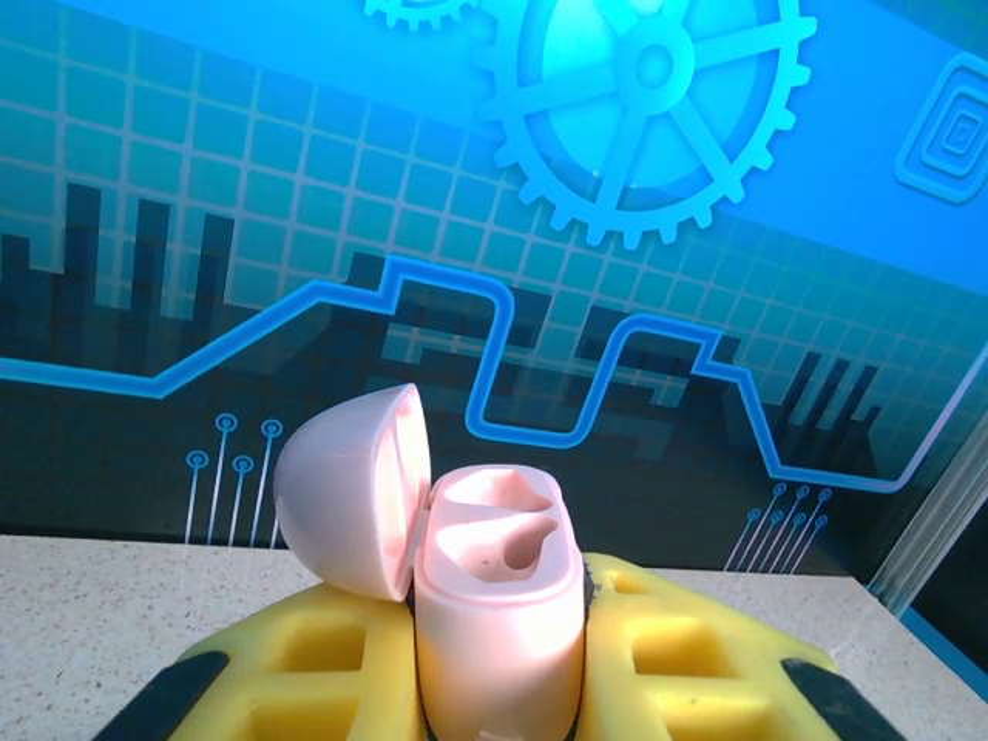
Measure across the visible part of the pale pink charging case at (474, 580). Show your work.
Physical size: about 4.7 cm
Edge pixels: (338, 405), (576, 711)
Size in pixels = sqrt((576 - 338)^2 + (711 - 405)^2) = 388 px
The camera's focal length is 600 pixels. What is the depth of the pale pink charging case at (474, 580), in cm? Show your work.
Depth = focal length * physical size / size in pixels = 600 * 4.7 / 388 = 7.3 cm
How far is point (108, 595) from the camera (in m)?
0.465
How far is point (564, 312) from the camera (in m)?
0.543
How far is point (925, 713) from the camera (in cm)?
61.6
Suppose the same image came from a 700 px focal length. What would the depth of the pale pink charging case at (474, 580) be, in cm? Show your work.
Depth = focal length * physical size / size in pixels = 700 * 4.7 / 388 = 8.5 cm
